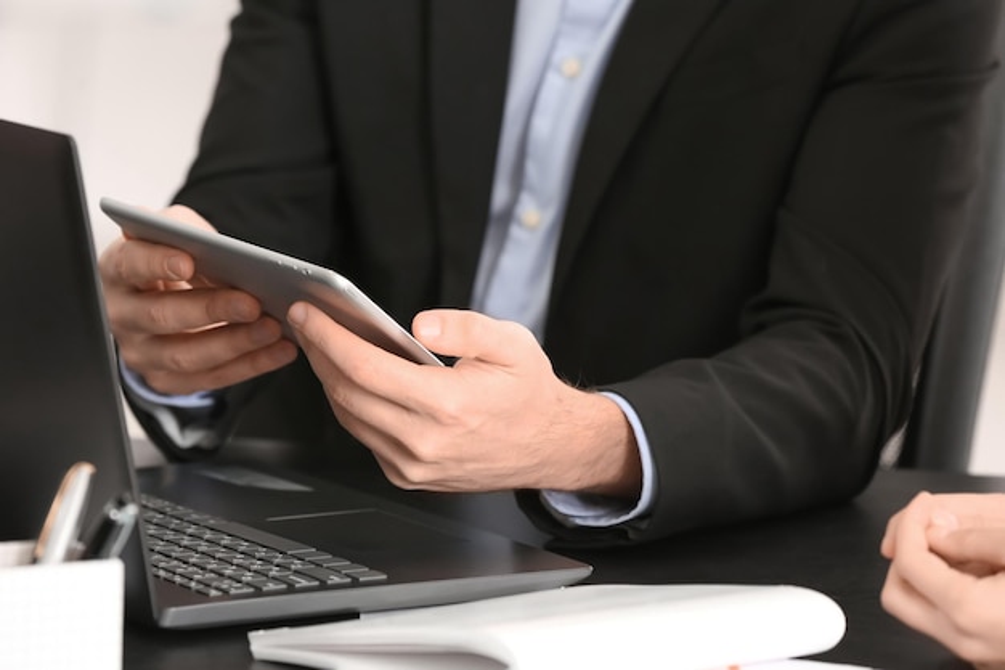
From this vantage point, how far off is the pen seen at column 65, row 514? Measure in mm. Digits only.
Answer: 879
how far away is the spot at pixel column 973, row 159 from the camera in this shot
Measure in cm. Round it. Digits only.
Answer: 153
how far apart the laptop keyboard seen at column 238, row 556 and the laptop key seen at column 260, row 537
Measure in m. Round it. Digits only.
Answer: 0.04
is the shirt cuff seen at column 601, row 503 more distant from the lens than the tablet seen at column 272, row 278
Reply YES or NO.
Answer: YES
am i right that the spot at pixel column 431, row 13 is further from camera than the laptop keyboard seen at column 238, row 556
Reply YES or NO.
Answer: YES
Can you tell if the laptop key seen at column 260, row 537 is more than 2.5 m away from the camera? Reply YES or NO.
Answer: NO
